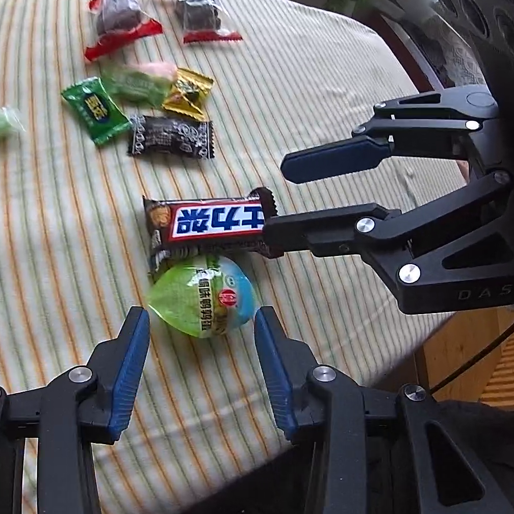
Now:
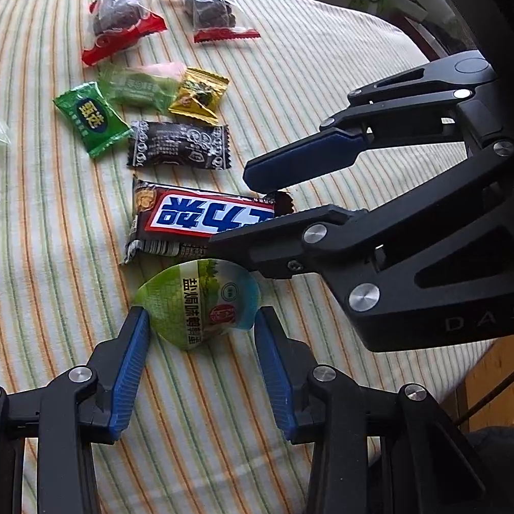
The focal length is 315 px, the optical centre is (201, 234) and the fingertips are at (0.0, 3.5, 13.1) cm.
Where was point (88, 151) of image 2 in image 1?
[93, 139]
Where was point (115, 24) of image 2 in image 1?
[117, 25]
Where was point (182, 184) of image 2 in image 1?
[174, 170]
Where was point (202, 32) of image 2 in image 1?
[191, 34]
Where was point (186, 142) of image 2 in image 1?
[178, 134]
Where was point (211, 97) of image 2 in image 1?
[198, 95]
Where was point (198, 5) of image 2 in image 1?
[188, 8]
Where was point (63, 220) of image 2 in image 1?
[74, 198]
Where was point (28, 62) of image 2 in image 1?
[34, 54]
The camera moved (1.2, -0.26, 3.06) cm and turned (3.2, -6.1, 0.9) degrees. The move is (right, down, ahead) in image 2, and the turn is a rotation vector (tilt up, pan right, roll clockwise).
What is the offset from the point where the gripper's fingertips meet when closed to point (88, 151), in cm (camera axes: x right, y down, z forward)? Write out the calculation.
Same point in image 1: (93, 139)
Lens distortion: large, but it mostly cancels out here
With the camera's turn undone = (93, 139) rotated by (-3.2, 6.1, -0.9) degrees = (129, 162)
Parallax in x = 129 - 88 = 41 px
Pixels from centre = 129 - 201 = -72 px
Depth = (focal length × move right - pixels from centre × move ahead) / parallax = (315 × 1.2 - (-72) × 3.06) / 41 = (378 - (-220.32)) / 41 = 598.32 / 41 = 14.6 cm
Right of the camera ≈ -5.7 cm
Down from the camera ≈ -4.2 cm
From the fingertips = (right, down, depth) - fingertips = (-5.7, -4.2, 14.6) - (0.0, 3.5, 13.1) = (-5.7, -7.7, 1.5) cm
If I closed now, would that point be between the fingertips? no
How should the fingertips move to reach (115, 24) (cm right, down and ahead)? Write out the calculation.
Same point in image 1: (117, 25)
Lens distortion: large, but it mostly cancels out here
With the camera's turn undone = (117, 25) rotated by (-3.2, 6.1, -0.9) degrees = (151, 55)
Parallax in x = 151 - 115 = 36 px
Pixels from centre = 151 - 201 = -50 px
Depth = (focal length × move right - pixels from centre × move ahead) / parallax = (315 × 1.2 - (-50) × 3.06) / 36 = (378 - (-153)) / 36 = 531 / 36 = 14.8 cm
Right of the camera ≈ -5.0 cm
Down from the camera ≈ -12.3 cm
From the fingertips = (right, down, depth) - fingertips = (-5.0, -12.3, 14.8) - (0.0, 3.5, 13.1) = (-5.0, -15.8, 1.7) cm
If I closed now, would that point be between the fingertips? no
